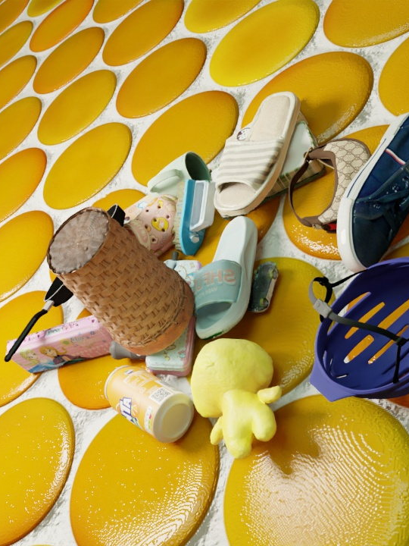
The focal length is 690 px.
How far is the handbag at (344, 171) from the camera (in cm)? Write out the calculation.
Edges: (347, 138), (305, 226)
Actual span across the view: about 15.5 cm
Span in pixels = sqrt((347 - 305)^2 + (226 - 138)^2) = 98 px
Distance from the camera = focal length * actual span / span in pixels = 690 * 15.5 / 98 = 109.1 cm
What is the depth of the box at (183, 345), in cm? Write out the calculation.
Edges: (179, 259), (168, 375)
Actual span across the view: about 19.3 cm
Span in pixels = sqrt((179 - 168)^2 + (375 - 259)^2) = 117 px
Distance from the camera = focal length * actual span / span in pixels = 690 * 19.3 / 117 = 113.8 cm
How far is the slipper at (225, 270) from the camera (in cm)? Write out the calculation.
Edges: (230, 220), (215, 338)
Actual span across the view: about 19.3 cm
Span in pixels = sqrt((230 - 215)^2 + (338 - 220)^2) = 119 px
Distance from the camera = focal length * actual span / span in pixels = 690 * 19.3 / 119 = 111.9 cm
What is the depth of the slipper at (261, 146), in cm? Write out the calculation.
Edges: (277, 92), (232, 217)
Actual span across the view: about 23.4 cm
Span in pixels = sqrt((277 - 232)^2 + (217 - 92)^2) = 133 px
Distance from the camera = focal length * actual span / span in pixels = 690 * 23.4 / 133 = 121.4 cm
